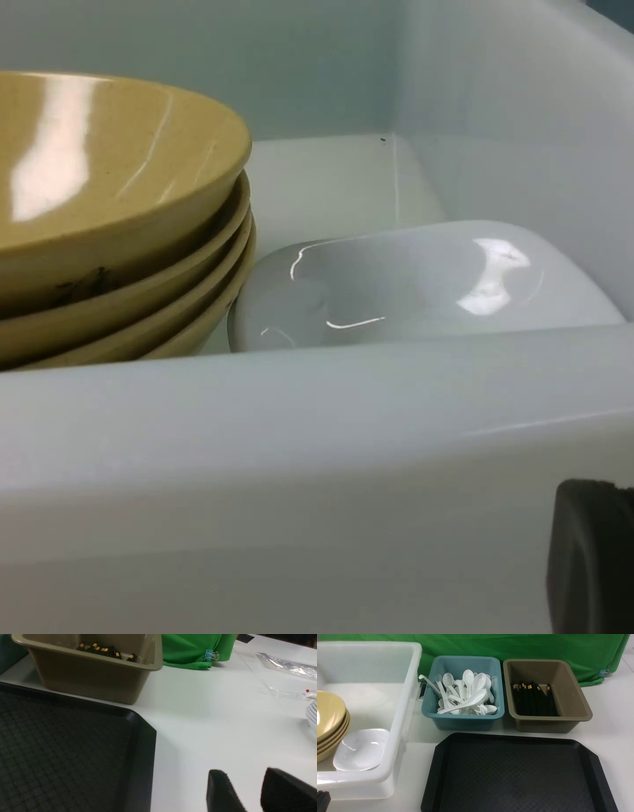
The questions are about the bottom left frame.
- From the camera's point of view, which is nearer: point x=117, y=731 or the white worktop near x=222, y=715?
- Point x=117, y=731.
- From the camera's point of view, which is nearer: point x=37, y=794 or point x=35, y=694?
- Point x=37, y=794.
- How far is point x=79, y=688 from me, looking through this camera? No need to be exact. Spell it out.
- Three hundred eighty-six millimetres.
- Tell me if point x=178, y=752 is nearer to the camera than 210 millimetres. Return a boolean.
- False
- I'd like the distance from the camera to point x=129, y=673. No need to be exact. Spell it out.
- Three hundred fifty-five millimetres.
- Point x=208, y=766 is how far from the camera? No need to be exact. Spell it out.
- Three hundred thirty-seven millimetres.
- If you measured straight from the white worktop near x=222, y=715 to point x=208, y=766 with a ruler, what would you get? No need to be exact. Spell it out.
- One hundred fifty-eight millimetres.
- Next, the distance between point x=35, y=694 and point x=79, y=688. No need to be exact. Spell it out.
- Sixty-six millimetres.
